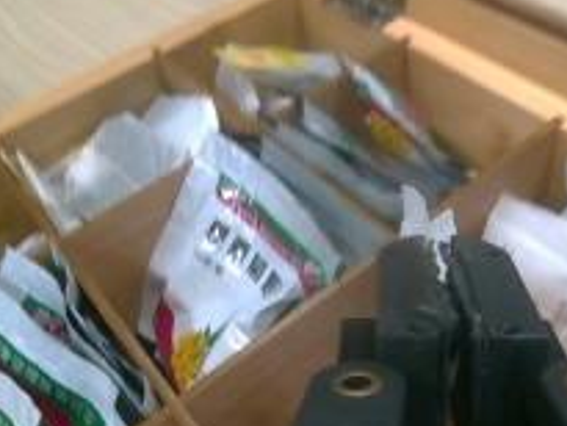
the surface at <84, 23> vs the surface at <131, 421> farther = The surface at <84, 23>.
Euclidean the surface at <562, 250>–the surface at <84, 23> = 36.4 cm.
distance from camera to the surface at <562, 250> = 16.3 cm.
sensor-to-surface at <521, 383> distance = 7.4 cm.
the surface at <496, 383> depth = 7.5 cm.
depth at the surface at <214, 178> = 19.4 cm.
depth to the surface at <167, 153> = 21.2 cm.
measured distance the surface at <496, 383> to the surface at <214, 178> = 13.3 cm.
